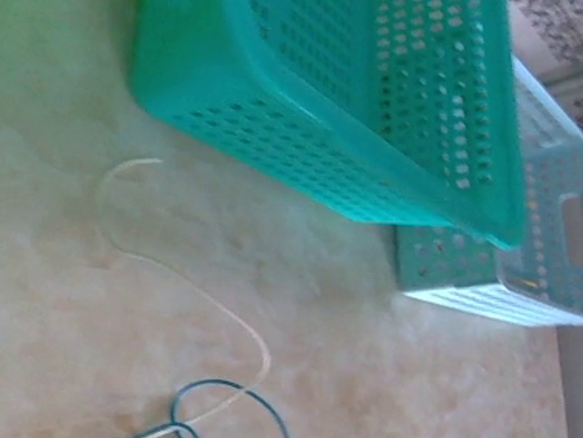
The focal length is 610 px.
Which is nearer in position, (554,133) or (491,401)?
(491,401)

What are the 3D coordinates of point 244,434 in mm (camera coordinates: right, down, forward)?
(-24, 111, 304)

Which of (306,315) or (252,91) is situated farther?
(306,315)

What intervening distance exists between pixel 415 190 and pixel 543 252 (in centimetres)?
43.2

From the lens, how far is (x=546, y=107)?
588mm

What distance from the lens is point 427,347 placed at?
47.0 cm

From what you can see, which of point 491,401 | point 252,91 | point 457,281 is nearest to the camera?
point 252,91

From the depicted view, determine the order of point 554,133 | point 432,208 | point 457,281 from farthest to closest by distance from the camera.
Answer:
point 554,133
point 457,281
point 432,208

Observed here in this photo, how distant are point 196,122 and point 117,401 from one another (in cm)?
13.3

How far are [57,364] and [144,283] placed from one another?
5.7 cm

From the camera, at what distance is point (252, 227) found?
34.6 cm

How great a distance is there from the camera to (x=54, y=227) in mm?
253

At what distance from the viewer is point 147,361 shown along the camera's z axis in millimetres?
271

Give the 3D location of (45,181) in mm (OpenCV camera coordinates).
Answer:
(-102, -15, 254)

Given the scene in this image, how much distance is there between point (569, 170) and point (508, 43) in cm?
28.4

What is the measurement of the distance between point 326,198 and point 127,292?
147mm

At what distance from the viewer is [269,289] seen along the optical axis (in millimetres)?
345

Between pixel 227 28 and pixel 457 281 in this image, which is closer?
pixel 227 28

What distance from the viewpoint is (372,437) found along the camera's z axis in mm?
389

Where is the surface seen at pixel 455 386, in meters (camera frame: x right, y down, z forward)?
(0.137, 0.139, 0.493)

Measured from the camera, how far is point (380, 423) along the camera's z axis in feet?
1.308

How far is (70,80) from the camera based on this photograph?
0.905 ft
